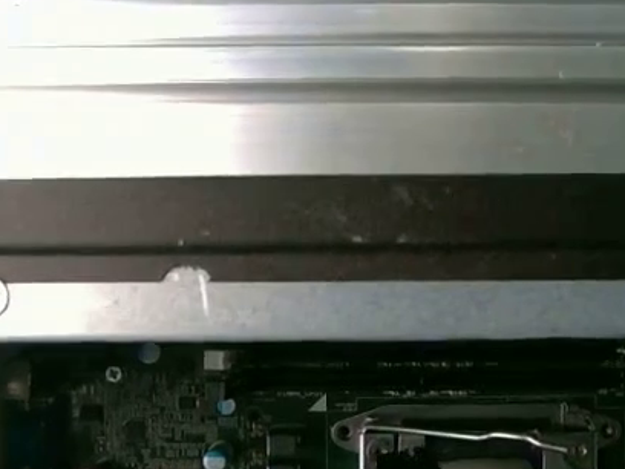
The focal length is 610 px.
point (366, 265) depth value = 68 millimetres.
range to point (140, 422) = 223 millimetres.
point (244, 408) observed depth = 219 millimetres.
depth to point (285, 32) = 244 millimetres.
